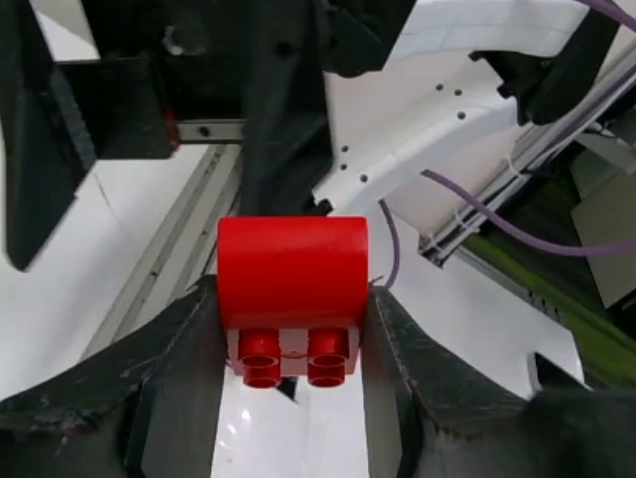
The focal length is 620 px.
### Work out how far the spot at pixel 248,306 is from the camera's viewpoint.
Somewhere near 13.0 centimeters.

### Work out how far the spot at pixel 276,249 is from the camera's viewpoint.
Somewhere near 13.0 centimeters.

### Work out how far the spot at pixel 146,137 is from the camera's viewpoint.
Somewhere near 28.4 centimeters.

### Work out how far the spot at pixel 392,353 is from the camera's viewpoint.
Somewhere near 9.7 centimeters.

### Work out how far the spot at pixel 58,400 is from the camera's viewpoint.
Somewhere near 7.5 centimeters.

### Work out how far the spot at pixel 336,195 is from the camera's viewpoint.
Somewhere near 54.1 centimeters.

